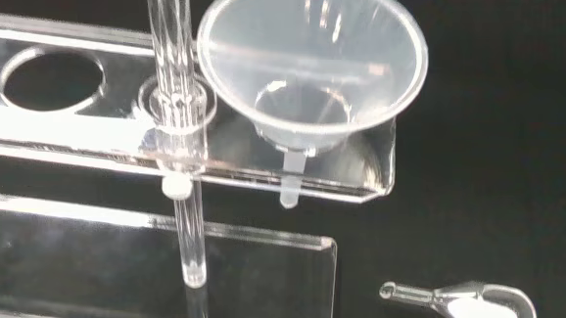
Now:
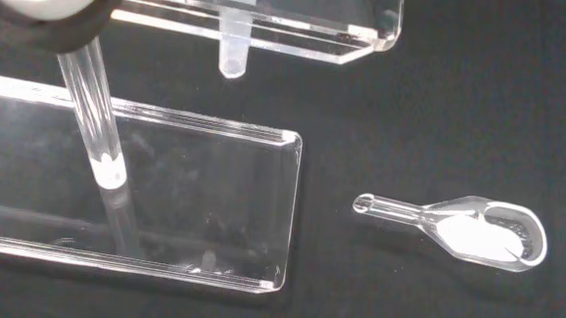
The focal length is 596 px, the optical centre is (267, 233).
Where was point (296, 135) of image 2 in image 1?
[332, 241]
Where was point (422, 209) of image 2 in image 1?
[434, 293]
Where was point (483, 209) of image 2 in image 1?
[481, 291]
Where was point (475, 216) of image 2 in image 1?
[475, 297]
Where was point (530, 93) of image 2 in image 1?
[515, 199]
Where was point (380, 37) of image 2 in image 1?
[382, 187]
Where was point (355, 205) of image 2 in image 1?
[381, 292]
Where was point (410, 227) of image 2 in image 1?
[426, 308]
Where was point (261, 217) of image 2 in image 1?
[309, 304]
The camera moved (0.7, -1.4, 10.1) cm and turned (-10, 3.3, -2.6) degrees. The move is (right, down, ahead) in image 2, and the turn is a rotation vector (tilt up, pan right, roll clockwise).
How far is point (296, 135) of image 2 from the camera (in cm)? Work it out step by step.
In image 1: (332, 241)
Lens distortion: small
Corrected for the turn = (332, 241) rotated by (10, -3.3, 2.6) degrees = (300, 139)
Shift in x = 300 − 296 = 4 px, too small to triangulate
Depth by eye ≈ 34.7 cm
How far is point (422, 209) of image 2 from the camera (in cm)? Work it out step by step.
In image 1: (434, 293)
Lens distortion: small
Corrected for the turn = (434, 293) rotated by (10, -3.3, 2.6) degrees = (396, 195)
Shift in x = 396 − 422 = -26 px
Pixels from centre = 396 − 267 = 129 px
Depth = (focal length × move right − pixels from centre × move ahead) / shift = (596 × 0.7 − 129 × 10.1) / (-26) = (417.2 − 1302.9) / (-26) = -885.7 / (-26) = 34.1 cm
